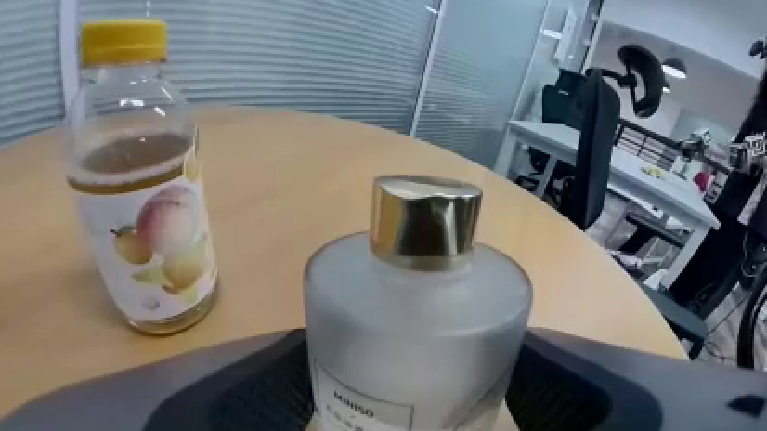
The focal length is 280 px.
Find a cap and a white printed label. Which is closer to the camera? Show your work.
Cap: pixel (422, 220), depth ~ 6.2 cm
White printed label: pixel (171, 249), depth ~ 11.3 cm
Compare the depths: 6.2 < 11.3
Answer: cap
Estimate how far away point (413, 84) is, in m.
1.07
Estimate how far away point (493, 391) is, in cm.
6.5
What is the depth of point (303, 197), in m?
0.31
